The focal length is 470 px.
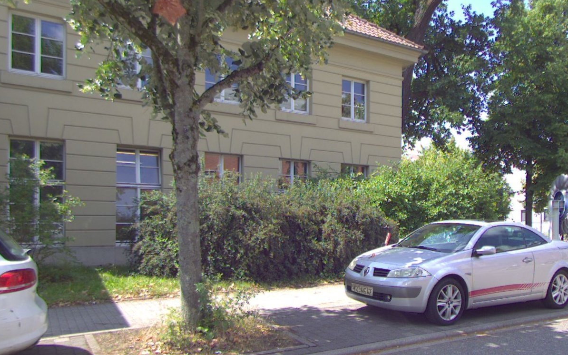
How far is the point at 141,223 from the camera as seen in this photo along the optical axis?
10.6 metres

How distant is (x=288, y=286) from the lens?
29.3ft

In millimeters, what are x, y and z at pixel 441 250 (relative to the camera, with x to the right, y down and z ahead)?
(2196, 968, 6341)

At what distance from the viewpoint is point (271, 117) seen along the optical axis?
1609 centimetres

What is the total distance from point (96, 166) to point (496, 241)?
1064 centimetres

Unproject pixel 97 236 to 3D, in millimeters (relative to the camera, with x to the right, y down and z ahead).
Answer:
(-5164, 1587, 13271)

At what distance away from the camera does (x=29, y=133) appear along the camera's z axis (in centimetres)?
1290

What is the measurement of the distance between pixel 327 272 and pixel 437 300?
4146mm

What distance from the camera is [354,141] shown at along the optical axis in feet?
58.1

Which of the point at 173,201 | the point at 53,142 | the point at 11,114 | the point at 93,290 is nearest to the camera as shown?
the point at 173,201

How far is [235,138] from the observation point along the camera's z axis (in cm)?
1537

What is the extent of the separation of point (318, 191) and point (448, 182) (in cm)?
393

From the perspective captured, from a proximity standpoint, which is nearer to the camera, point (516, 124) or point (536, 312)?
point (536, 312)

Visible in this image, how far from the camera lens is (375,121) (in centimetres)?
1821

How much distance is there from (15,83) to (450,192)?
11.7 m

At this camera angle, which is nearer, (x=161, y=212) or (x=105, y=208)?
(x=161, y=212)

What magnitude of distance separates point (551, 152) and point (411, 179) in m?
12.9

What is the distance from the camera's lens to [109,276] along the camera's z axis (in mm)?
8900

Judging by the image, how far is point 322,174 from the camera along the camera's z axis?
14017 mm

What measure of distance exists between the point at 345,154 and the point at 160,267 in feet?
30.6

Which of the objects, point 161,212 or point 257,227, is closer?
point 257,227

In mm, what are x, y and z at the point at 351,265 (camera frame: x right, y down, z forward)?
(973, 1220, 6661)

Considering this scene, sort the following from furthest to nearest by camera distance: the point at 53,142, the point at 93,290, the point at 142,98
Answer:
the point at 53,142 > the point at 93,290 > the point at 142,98
